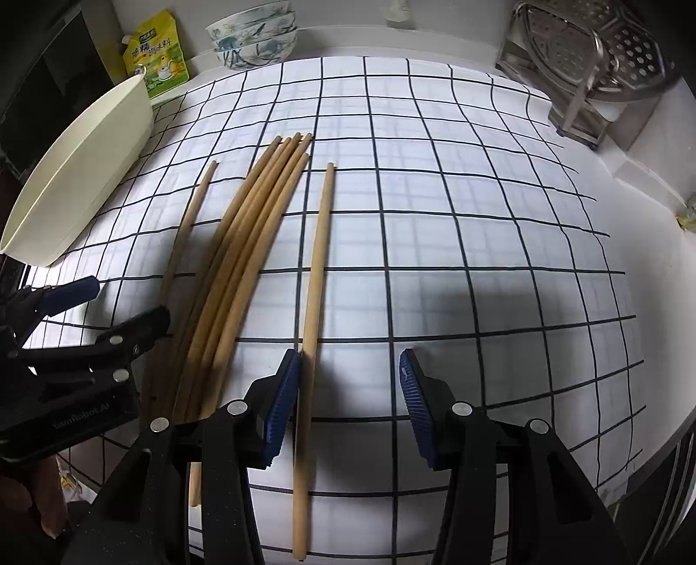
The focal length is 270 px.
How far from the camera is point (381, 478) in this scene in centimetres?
10.5

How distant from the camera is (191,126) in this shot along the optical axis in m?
0.210

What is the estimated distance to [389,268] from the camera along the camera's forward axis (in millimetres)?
144

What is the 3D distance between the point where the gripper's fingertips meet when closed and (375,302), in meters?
0.037

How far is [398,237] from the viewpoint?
0.151 meters

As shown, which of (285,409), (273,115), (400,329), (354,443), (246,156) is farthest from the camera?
(273,115)

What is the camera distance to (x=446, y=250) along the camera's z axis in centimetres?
14.8

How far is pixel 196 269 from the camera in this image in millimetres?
147

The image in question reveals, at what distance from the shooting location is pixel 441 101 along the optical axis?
8.23 inches

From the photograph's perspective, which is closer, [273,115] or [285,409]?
[285,409]

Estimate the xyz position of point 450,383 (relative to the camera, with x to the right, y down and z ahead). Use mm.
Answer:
(50, 43, 121)

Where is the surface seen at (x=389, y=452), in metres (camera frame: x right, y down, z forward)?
(0.019, 0.074, 0.110)

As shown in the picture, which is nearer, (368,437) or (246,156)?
(368,437)

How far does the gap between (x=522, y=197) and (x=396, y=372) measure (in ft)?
0.526

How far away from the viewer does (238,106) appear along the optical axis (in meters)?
0.215

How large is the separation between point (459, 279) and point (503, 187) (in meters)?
0.095

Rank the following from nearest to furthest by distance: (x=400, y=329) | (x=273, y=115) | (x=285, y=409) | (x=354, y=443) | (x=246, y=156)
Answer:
(x=285, y=409) < (x=354, y=443) < (x=400, y=329) < (x=246, y=156) < (x=273, y=115)

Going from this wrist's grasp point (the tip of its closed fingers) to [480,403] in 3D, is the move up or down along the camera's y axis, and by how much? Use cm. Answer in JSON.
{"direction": "down", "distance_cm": 1.8}

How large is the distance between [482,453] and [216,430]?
0.247ft

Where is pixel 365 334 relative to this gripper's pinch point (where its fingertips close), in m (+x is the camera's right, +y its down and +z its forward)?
(0.007, -0.017, 0.002)

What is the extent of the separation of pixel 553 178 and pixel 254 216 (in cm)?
25.0

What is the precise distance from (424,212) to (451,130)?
10.8cm

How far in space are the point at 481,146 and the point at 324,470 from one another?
0.839 feet

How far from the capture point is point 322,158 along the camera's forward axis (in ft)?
0.581

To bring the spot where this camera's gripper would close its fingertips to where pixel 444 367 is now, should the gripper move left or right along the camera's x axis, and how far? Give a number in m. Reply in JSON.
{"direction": "right", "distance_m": 0.046}

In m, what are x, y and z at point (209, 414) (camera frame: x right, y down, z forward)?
(-0.072, 0.061, 0.114)
